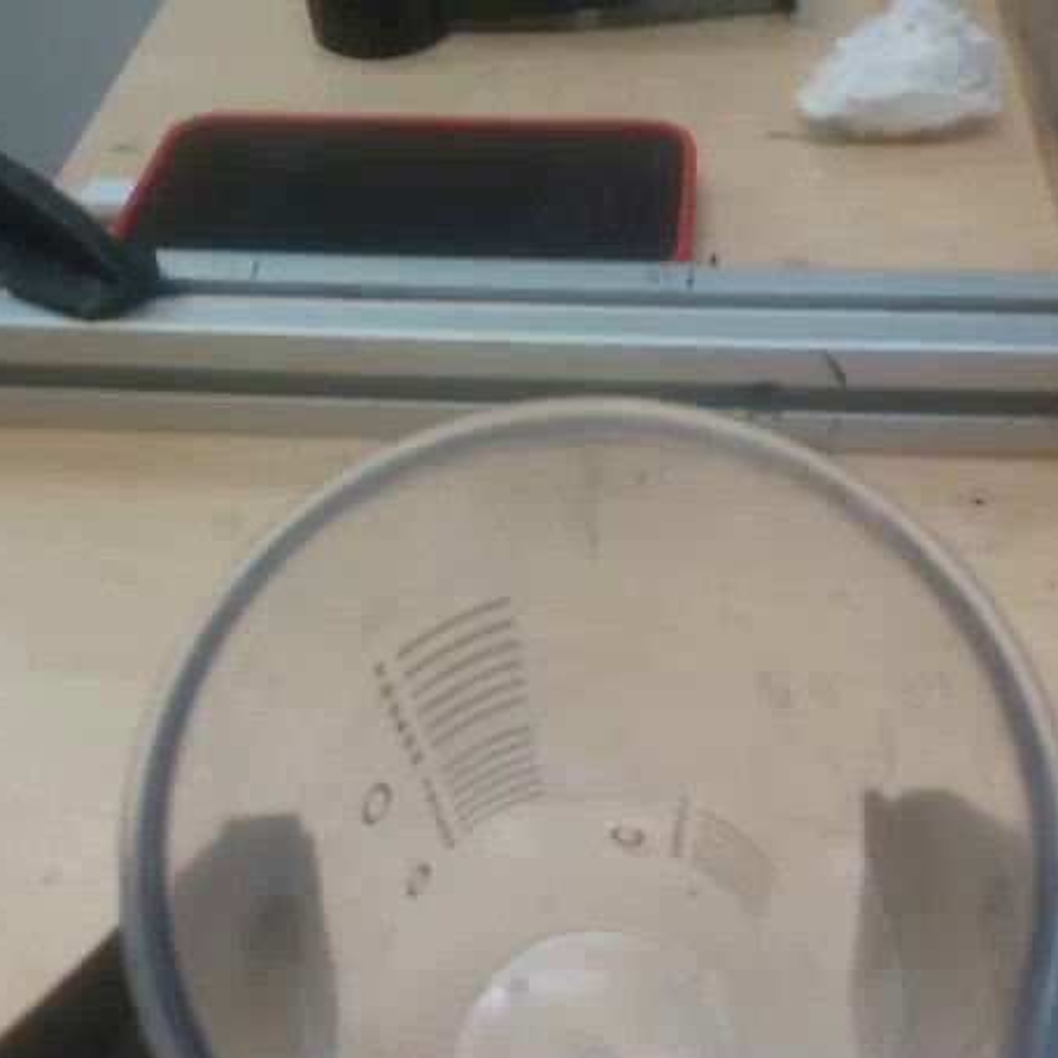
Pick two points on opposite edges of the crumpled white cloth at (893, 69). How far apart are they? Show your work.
True size ≈ 5.5 cm
Edge pixels: (814, 69), (1003, 69)
Apparent size = 1003 − 814 = 189 px
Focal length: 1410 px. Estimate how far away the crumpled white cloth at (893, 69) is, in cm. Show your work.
Distance = focal length × true size ÷ apparent size = 1410 × 5.5 ÷ 189 = 41.0 cm
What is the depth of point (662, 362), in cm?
31.1
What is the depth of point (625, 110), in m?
0.435
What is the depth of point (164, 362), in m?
0.321
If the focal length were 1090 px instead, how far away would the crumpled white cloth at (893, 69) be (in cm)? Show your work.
Distance = focal length × true size ÷ apparent size = 1090 × 5.5 ÷ 189 = 31.7 cm
